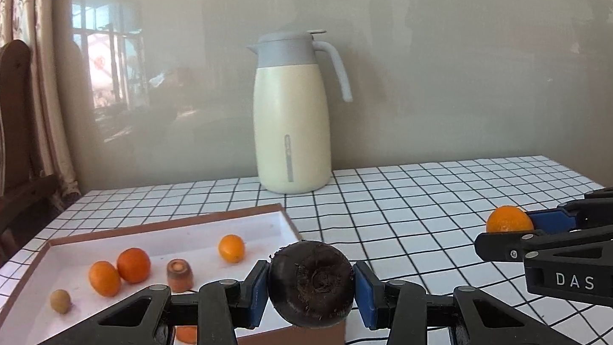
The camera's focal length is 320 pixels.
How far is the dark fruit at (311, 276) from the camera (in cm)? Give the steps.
Real size ~ 3.6 cm
Edges: (311, 241), (311, 327)
Apparent size = 327 - 241 = 86 px
Depth = focal length * real size / apparent size = 320 * 3.6 / 86 = 13.4 cm
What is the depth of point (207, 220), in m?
0.38
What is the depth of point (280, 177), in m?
0.54
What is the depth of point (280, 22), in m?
0.57
